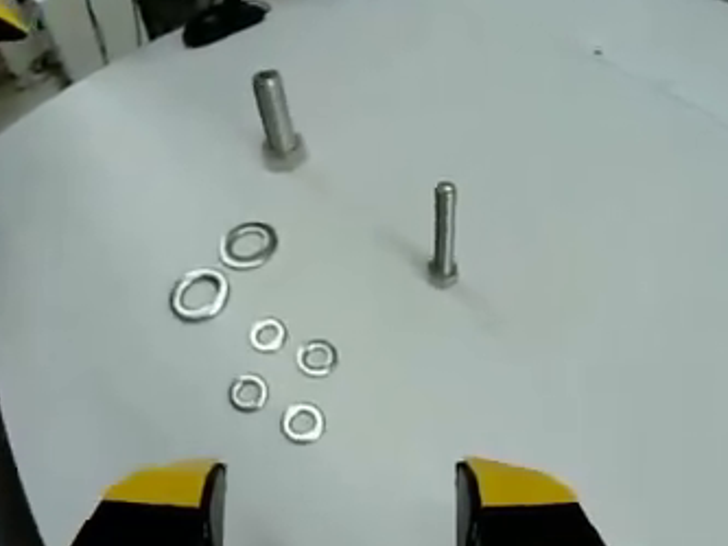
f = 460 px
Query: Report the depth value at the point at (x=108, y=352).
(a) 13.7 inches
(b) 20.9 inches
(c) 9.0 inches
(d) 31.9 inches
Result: c
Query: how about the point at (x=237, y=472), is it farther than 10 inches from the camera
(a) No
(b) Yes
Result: a
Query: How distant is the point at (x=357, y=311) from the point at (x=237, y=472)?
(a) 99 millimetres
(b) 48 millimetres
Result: a
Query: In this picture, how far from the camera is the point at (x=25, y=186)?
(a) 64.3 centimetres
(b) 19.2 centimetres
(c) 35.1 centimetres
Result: c
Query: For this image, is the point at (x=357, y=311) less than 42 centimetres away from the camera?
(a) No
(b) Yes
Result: b
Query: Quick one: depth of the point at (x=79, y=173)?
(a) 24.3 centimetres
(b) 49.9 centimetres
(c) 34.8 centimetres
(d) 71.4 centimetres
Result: c
